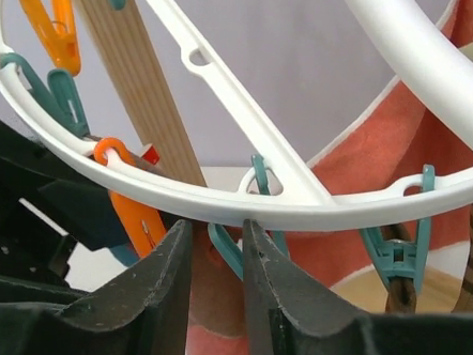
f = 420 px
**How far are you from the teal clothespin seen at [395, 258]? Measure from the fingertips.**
~7.0 cm

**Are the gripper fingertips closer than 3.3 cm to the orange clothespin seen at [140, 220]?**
no

